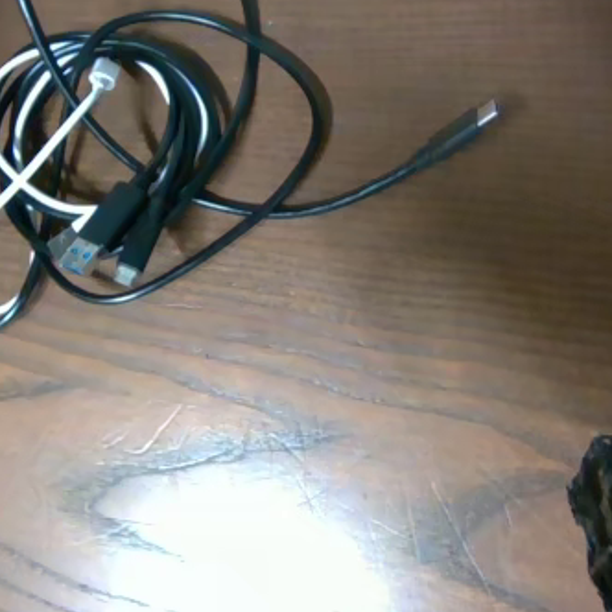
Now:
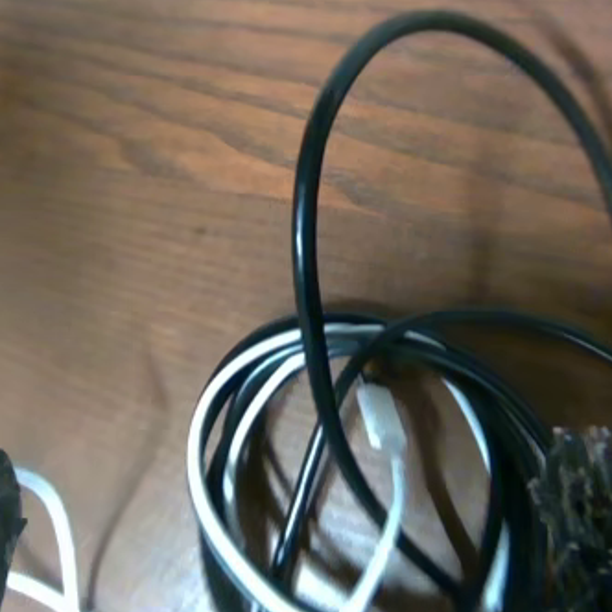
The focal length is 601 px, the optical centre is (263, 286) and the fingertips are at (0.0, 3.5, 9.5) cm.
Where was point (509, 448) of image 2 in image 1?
[177, 91]
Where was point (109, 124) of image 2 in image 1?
out of view
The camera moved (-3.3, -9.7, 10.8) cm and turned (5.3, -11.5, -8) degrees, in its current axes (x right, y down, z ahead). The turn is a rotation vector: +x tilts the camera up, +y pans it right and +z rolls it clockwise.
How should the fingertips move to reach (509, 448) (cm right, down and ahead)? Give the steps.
In image 1: (177, 91)
Lens distortion: small
Corrected for the turn = (177, 91) rotated by (-5.3, 11.5, 8) degrees = (322, 150)
Parallax in y = 150 − 448 = -298 px
Pixels from centre = 150 − 286 = -136 px
Depth = (focal length × move down − pixels from centre × move ahead) / parallax = (601 × (-9.7) − (-136) × 10.8) / (-298) = (-5829.7 − (-1468.8)) / (-298) = -4360.9 / (-298) = 14.6 cm
Right of the camera = (x − centre x) × depth / focal length = (509 − 263) × 14.6 / 601 = 6.0 cm
Down from the camera = (y − centre y) × depth / focal length = (448 − 286) × 14.6 / 601 = 3.9 cm
From the fingertips = (right, down, depth) − fingertips = (6.0, 3.9, 14.6) − (0.0, 3.5, 9.5) = (6.0, 0.4, 5.1) cm
Would closing now pinch that exact spot? no
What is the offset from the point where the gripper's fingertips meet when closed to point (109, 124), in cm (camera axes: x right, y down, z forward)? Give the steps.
In image 1: out of view, so can't triangulate
Estimated depth ≈ 23.2 cm
Right of the camera = (x − centre x) × depth / focal length = (109 − 263) × 23.2 / 601 = -5.9 cm
Down from the camera = (y − centre y) × depth / focal length = (124 − 286) × 23.2 / 601 = -6.3 cm
From the fingertips = (right, down, depth) − fingertips = (-5.9, -6.3, 23.2) − (0.0, 3.5, 9.5) = (-5.9, -9.8, 13.7) cm
Would closing now pinch that exact spot? no
